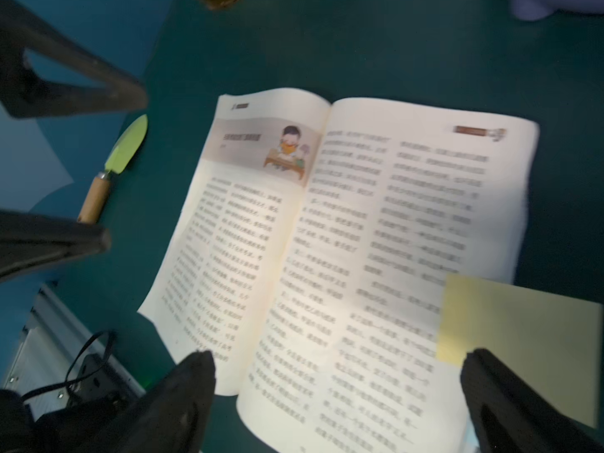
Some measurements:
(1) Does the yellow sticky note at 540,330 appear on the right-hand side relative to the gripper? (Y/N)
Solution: Y
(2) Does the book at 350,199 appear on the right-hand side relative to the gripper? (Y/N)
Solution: Y
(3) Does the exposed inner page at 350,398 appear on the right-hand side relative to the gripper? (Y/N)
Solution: Y
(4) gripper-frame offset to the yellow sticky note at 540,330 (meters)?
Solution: 0.127 to the right, 0.049 down, 0.064 forward
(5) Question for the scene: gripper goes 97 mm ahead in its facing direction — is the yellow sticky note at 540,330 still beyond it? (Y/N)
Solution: N
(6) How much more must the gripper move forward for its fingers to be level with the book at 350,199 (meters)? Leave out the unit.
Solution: 0.160
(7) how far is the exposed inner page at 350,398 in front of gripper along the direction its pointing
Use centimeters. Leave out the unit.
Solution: 6.7
